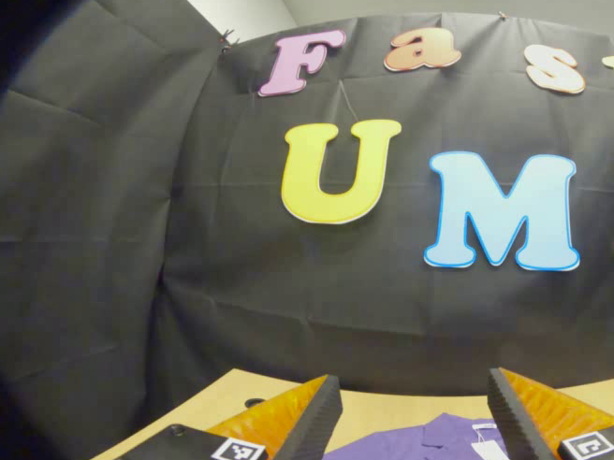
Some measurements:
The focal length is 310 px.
the depth at the point at (431, 106), in millimeters? No need to be exact. Answer: approximately 789 mm
the depth at the point at (227, 286), in millimeters? No need to be exact. Answer: approximately 982 mm
the depth at the point at (321, 429), in millimeters? No need to be exact. Answer: approximately 103 mm
the depth at the point at (285, 42), in millimeters? No need to be exact. Answer: approximately 1206 mm
the depth at the point at (346, 196), in millimeters? No need to be exact. Answer: approximately 836 mm
